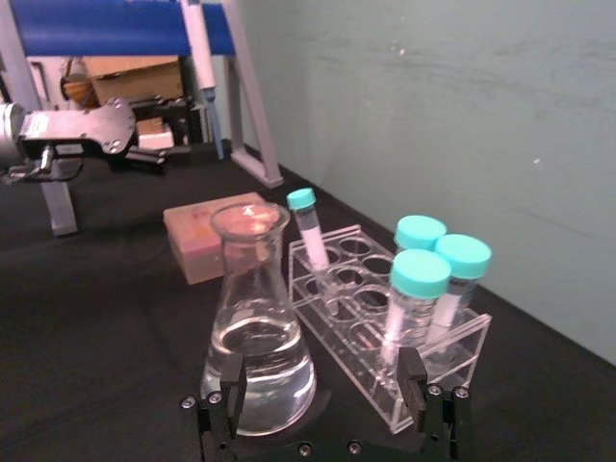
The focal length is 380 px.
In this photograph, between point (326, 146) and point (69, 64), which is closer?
point (326, 146)

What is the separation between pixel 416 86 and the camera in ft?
2.407

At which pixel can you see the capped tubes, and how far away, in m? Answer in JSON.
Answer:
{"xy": [421, 290], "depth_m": 0.217}

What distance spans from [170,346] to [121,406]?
62 mm

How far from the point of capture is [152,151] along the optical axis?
35.5cm

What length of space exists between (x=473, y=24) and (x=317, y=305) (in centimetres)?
55.1

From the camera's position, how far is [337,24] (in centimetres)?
86.6

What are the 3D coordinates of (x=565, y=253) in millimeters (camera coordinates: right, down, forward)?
(405, 34, 587)

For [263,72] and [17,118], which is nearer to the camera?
[17,118]

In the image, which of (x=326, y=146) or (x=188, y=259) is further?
(x=326, y=146)

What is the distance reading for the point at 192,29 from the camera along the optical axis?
49.1 centimetres

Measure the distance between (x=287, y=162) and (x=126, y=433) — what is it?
1.055m

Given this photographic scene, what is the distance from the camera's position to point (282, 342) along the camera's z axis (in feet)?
0.804

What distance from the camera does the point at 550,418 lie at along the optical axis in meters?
0.275

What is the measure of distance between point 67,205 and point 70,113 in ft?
0.528

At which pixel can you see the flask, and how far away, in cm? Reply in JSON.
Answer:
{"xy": [255, 357], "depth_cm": 23.8}

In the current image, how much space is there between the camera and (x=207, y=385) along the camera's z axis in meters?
0.255

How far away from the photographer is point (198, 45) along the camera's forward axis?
19.67 inches

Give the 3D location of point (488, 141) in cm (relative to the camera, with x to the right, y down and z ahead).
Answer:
(31.0, -15.3, 64.2)
